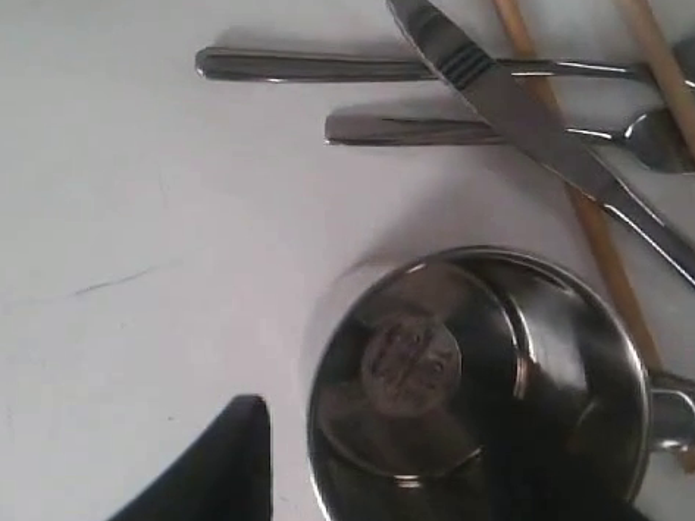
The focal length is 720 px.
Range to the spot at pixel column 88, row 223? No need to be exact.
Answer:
23 cm.
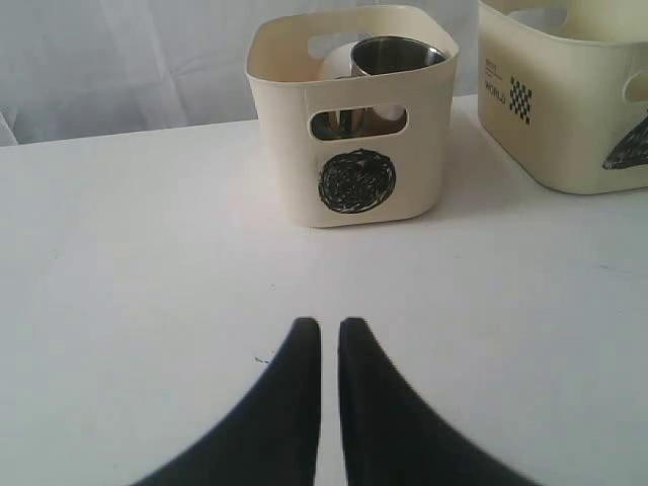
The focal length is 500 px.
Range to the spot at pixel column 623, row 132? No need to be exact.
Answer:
41 cm.
